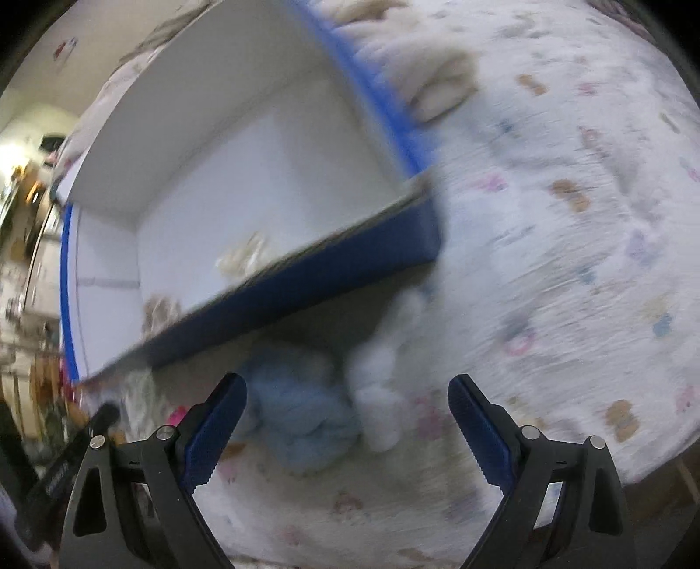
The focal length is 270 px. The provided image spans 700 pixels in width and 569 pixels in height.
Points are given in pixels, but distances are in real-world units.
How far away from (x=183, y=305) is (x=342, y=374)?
0.177 m

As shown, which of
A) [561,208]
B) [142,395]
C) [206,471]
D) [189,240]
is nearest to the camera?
[206,471]

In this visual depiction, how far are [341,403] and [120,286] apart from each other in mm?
306

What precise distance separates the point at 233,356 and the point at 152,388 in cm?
15.9

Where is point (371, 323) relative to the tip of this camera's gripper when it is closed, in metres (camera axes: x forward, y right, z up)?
(0.032, 0.013, 0.025)

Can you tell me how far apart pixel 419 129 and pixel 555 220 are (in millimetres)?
119

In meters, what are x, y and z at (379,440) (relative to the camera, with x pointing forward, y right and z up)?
(0.132, 0.017, -0.074)

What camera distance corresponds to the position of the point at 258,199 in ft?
0.650

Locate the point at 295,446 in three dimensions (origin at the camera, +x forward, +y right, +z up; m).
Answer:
(0.131, -0.029, -0.078)

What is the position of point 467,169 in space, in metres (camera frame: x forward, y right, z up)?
(0.151, 0.080, 0.090)

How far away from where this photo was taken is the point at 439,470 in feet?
0.412

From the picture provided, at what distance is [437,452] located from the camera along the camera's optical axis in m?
0.128

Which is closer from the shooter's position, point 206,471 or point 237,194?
point 206,471

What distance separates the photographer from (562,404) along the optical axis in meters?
0.107

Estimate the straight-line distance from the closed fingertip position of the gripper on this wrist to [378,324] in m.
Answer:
0.042

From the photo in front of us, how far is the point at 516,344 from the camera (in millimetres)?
124

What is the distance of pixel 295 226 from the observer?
186mm

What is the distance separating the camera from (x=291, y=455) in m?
0.130

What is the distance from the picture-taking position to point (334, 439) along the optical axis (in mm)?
134

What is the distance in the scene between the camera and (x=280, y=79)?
0.604 ft

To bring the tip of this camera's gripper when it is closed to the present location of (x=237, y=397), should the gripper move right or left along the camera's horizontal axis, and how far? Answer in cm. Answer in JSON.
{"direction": "left", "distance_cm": 4.7}

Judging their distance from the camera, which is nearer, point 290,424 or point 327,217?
point 290,424

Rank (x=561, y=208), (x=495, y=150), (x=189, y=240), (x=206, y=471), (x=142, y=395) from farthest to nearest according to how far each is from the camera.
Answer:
(x=142, y=395) → (x=189, y=240) → (x=495, y=150) → (x=561, y=208) → (x=206, y=471)

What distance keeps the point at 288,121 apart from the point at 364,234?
0.203m

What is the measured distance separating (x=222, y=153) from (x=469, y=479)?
0.330 metres

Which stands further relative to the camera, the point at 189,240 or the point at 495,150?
the point at 189,240

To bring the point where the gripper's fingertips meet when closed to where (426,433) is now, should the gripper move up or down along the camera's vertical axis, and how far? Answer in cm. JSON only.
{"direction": "down", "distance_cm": 3.6}
